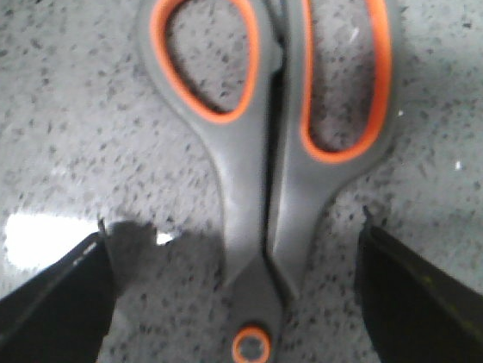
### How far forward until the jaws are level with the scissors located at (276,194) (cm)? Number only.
0.9

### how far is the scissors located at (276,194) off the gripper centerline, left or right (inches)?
0.4 right

